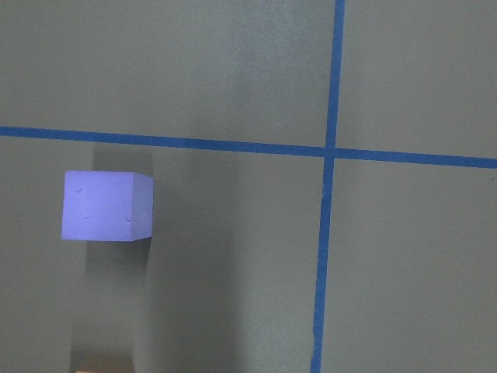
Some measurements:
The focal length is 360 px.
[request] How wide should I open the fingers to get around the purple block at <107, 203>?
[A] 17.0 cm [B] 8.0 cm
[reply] B
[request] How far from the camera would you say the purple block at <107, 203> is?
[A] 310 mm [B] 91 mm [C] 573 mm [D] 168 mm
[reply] A
